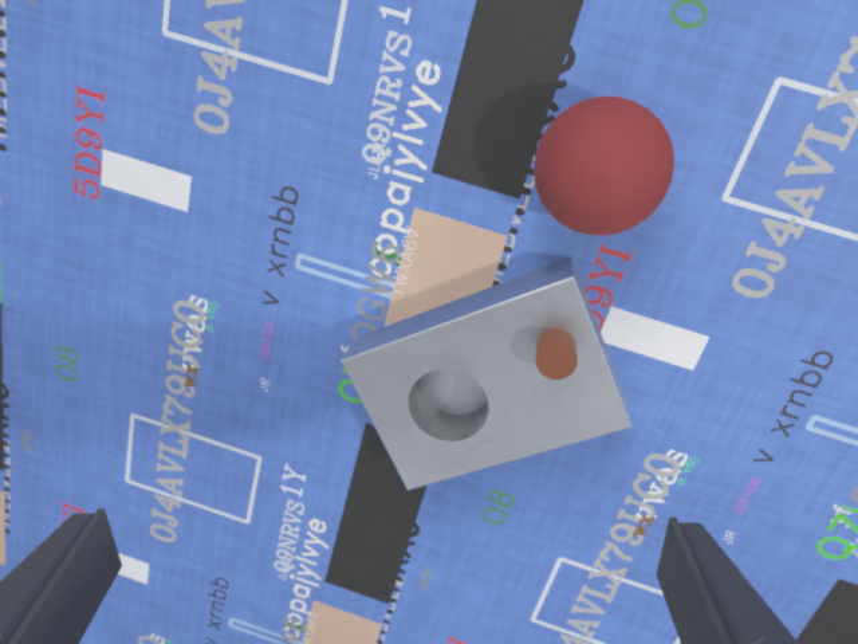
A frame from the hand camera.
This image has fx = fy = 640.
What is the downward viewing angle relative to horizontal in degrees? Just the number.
66
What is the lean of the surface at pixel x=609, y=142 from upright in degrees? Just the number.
64
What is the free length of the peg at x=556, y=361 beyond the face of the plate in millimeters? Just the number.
9
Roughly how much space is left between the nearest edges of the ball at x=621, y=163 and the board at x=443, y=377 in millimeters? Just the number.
11
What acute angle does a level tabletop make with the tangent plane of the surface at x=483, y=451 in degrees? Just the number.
0
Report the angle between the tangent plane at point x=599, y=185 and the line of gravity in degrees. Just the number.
81
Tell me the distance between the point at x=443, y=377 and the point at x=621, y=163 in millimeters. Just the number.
87
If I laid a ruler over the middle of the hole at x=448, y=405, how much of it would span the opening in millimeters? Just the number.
23
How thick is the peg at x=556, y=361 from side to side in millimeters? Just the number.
11
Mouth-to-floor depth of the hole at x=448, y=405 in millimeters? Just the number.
16
